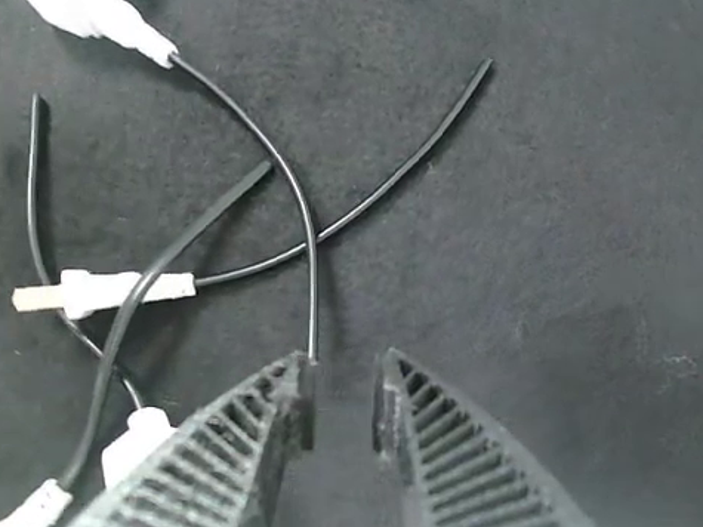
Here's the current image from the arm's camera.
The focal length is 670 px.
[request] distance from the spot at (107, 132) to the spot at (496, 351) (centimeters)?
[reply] 15.5 cm
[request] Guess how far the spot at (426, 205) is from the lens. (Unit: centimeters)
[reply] 22.0 cm
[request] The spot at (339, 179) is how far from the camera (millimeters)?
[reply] 227 mm
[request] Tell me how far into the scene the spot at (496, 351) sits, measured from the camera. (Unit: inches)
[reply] 8.0 in
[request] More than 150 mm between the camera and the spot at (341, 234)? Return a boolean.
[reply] true
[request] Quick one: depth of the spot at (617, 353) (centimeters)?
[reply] 19.9 cm
